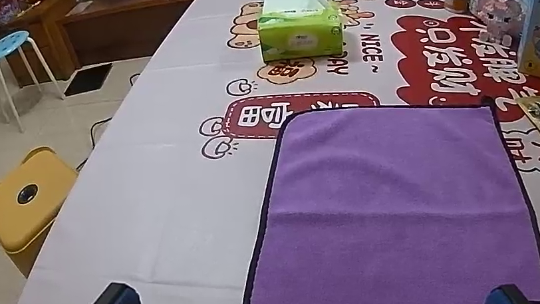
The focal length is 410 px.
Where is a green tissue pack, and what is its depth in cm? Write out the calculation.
Pixel: (297, 22)
Opposite edges: (258, 28), (342, 20)
Size in the image = sqrt((342 - 258)^2 + (28 - 20)^2) = 84 px
Real size: about 13.5 cm
Distance = focal length * real size / size in the image = 410 * 13.5 / 84 = 65.9 cm
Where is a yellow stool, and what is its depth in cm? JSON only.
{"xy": [20, 209], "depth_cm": 88.8}
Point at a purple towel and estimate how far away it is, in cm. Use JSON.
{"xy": [397, 212], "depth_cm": 42.4}
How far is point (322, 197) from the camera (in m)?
0.445
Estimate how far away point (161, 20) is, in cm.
209.4
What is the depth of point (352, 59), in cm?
65.0
